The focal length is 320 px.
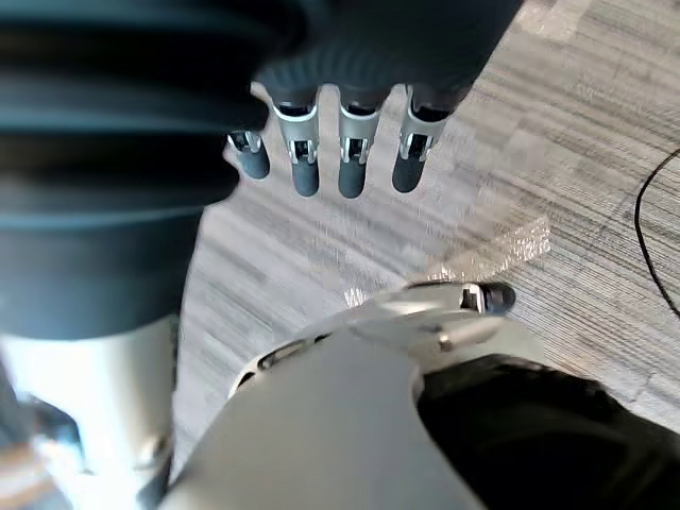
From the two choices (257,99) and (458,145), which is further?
(458,145)

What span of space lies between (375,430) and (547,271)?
1.691 ft

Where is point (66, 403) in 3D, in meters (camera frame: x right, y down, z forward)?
(-0.053, 0.027, 0.064)

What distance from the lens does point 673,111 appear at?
47.8 cm

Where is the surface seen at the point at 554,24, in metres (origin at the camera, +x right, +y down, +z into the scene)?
(0.362, -0.395, 0.514)

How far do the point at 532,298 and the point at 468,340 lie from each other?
397mm

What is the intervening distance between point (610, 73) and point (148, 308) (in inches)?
28.24

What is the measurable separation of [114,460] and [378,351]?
0.370 ft

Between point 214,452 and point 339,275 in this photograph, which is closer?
point 214,452

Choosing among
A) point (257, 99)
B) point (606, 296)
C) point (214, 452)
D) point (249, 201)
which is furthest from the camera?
point (249, 201)

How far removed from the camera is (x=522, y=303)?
0.512 metres

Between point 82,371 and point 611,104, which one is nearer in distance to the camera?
point 82,371

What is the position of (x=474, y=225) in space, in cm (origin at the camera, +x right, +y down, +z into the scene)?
(23.8, -6.9, 53.3)

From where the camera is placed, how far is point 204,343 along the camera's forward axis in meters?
0.687

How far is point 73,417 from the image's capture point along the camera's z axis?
6.6 cm

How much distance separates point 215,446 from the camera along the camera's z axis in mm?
106

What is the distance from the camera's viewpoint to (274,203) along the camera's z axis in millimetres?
632

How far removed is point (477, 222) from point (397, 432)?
494mm

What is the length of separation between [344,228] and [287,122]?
461 mm

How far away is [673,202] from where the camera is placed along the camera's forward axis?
1.553 feet

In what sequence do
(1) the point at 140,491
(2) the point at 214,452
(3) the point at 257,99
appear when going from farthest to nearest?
(2) the point at 214,452
(1) the point at 140,491
(3) the point at 257,99

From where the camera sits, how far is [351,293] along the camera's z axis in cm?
58.6

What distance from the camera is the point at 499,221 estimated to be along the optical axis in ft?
1.720
